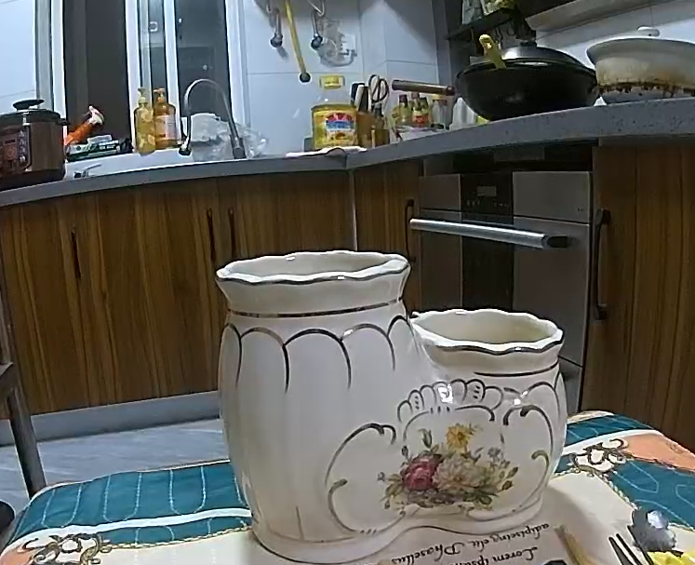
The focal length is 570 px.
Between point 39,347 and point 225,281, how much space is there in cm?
154.7

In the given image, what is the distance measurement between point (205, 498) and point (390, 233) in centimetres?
124.3

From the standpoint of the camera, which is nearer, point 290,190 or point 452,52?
point 290,190

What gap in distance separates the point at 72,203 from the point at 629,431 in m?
1.53

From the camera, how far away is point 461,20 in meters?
1.89

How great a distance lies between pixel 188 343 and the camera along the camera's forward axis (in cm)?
164.8

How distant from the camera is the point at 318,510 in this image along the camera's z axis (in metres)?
0.23

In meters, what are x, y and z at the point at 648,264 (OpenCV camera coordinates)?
(0.376, -0.040, 0.652)

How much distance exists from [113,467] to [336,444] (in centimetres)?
138.7

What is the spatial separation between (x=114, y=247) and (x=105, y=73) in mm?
973

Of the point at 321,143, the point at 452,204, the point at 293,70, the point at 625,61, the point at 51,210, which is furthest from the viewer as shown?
the point at 293,70

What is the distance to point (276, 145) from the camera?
2142mm

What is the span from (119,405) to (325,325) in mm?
1581

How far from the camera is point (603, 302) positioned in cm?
74.1

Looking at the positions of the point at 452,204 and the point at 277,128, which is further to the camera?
the point at 277,128

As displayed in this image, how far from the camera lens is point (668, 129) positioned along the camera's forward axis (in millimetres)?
566

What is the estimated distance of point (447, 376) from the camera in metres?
0.25

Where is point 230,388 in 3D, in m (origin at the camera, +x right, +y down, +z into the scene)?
(-0.050, 0.044, 0.235)

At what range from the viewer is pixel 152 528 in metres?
0.26

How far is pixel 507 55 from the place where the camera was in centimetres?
119.4

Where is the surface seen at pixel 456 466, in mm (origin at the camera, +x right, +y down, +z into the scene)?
(50, 81, 246)

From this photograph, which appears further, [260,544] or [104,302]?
[104,302]

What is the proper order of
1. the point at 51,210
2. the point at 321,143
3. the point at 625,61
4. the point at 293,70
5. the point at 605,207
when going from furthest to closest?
1. the point at 293,70
2. the point at 321,143
3. the point at 51,210
4. the point at 625,61
5. the point at 605,207
